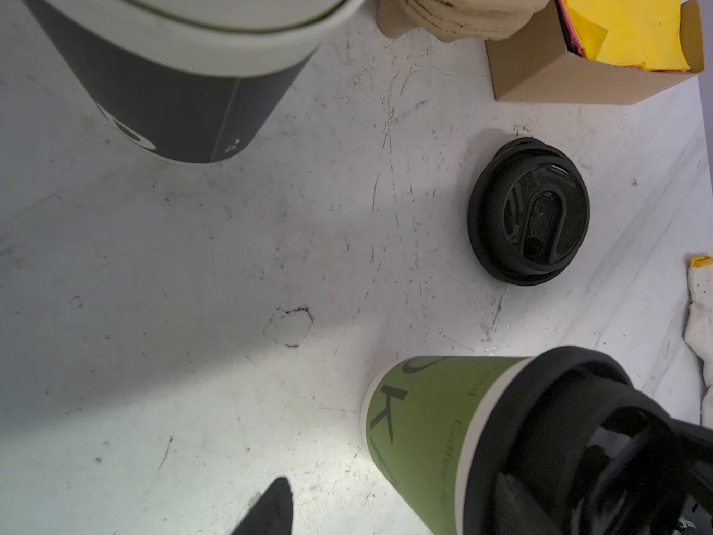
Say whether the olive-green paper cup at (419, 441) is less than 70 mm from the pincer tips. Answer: Yes.
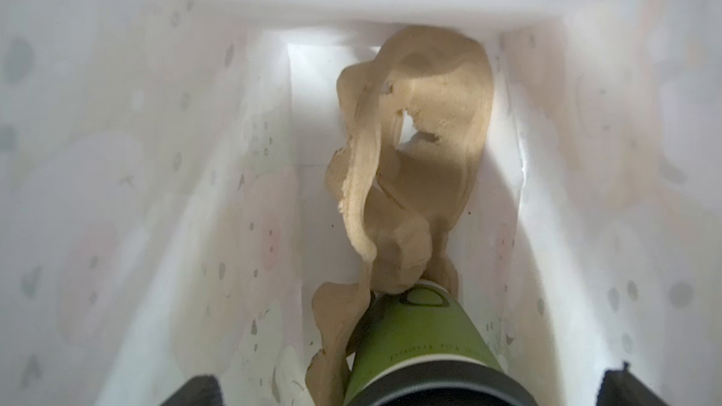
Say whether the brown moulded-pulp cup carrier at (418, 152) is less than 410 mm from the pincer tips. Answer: Yes.
